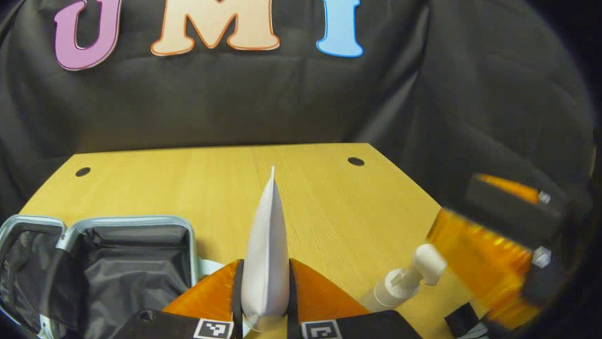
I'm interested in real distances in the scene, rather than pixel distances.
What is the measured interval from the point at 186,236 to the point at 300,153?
0.456 m

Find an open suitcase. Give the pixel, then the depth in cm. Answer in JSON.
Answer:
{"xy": [103, 270], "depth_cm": 20.3}

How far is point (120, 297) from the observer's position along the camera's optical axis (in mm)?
182

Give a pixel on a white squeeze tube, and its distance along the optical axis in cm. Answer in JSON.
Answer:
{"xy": [266, 250], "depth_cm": 10.3}

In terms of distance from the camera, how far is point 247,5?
42.2 cm

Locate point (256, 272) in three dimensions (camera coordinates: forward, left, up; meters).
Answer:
(0.094, 0.020, -0.056)

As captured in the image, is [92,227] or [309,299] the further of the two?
[92,227]

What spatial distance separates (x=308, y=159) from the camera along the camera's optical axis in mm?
643

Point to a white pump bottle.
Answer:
(406, 279)

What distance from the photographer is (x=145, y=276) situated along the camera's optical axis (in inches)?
9.12

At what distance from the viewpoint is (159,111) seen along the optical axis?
0.525 m

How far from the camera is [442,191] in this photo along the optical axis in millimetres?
775

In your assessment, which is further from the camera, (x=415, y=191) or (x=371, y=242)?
(x=415, y=191)

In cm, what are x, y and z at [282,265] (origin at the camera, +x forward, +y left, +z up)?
(10.2, 0.8, -5.5)

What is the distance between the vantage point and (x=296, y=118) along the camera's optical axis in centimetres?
69.4

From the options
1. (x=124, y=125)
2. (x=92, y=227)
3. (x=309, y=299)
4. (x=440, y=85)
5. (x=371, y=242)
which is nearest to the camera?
(x=309, y=299)

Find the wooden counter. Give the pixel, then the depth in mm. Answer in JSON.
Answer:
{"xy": [243, 187], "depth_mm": 492}

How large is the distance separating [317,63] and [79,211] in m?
0.774

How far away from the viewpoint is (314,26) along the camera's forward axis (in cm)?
52.2

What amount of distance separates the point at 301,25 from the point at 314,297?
0.676m

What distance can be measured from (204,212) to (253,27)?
0.540 metres
